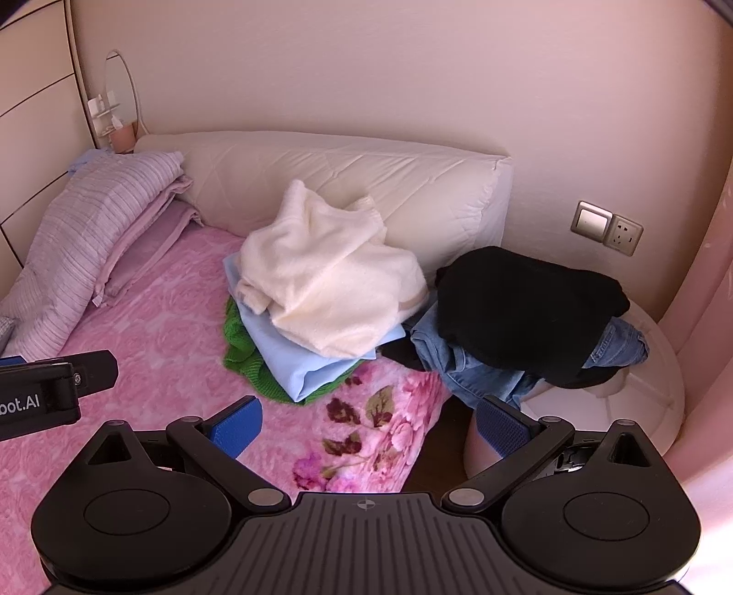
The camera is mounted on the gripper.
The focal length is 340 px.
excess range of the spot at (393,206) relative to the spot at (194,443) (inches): 21.0
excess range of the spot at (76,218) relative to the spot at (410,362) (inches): 4.7
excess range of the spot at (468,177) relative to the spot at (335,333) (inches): 2.9
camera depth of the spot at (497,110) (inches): 21.8
